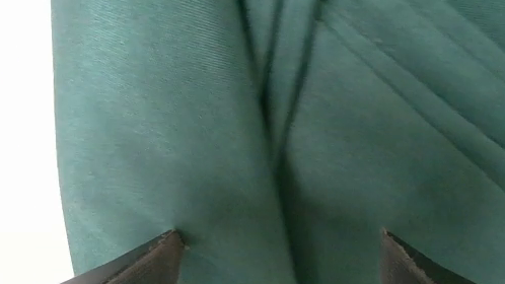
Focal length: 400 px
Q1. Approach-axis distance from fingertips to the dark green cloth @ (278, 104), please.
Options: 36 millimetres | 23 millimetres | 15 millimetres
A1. 36 millimetres

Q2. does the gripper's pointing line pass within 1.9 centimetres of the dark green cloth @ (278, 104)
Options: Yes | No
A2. No

